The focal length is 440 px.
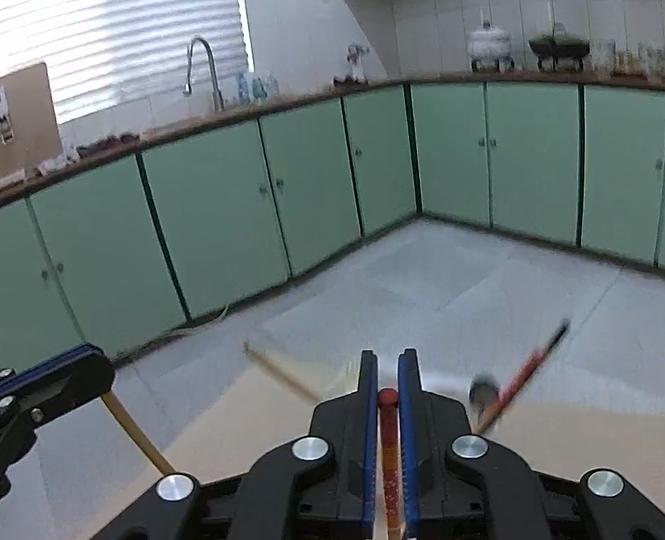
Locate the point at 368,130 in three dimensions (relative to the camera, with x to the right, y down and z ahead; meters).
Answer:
(0.163, -0.659, 1.993)

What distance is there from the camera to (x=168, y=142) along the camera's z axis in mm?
1434

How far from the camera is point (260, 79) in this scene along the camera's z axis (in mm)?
2102

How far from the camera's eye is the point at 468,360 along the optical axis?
1.285m

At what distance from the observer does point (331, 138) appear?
185.5cm

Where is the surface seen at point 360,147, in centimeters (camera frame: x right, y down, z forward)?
(12.3, -57.0, 198.1)

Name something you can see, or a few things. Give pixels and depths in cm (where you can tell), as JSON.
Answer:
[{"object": "red-topped chopstick", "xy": [390, 478]}, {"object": "beige table", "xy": [601, 449], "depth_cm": 36.7}]

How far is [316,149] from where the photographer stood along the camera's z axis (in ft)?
5.964

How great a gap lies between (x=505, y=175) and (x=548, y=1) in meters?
0.991

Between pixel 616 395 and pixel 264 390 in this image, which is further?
pixel 616 395

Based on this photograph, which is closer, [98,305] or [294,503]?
[294,503]

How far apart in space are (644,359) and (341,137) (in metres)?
1.504

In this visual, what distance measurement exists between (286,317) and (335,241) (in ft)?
1.571

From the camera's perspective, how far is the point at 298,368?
0.603m

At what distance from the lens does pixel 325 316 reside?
1666 mm

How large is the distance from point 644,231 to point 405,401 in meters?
1.757

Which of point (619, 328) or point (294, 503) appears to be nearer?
point (294, 503)

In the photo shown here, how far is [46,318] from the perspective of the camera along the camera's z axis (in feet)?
4.317
